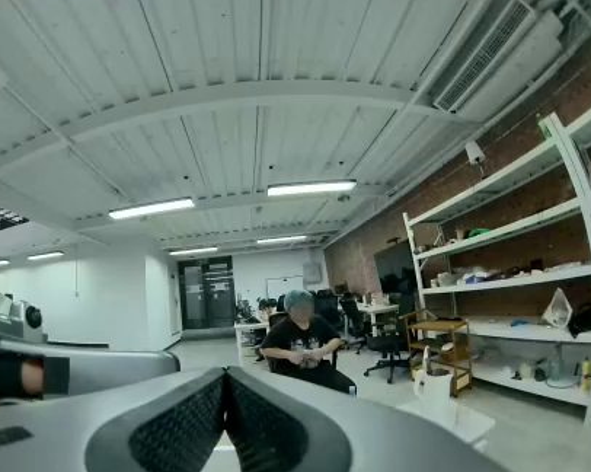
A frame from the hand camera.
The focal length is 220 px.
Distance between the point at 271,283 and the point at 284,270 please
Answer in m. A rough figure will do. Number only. 0.5
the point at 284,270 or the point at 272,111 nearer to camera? point at 272,111
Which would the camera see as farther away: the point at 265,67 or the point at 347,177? point at 347,177
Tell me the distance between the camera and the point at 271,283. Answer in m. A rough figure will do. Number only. 5.2
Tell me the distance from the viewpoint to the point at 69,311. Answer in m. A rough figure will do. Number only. 3.0
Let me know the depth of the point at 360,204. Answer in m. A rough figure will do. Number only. 5.0
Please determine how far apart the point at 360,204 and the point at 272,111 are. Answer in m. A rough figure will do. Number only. 3.4
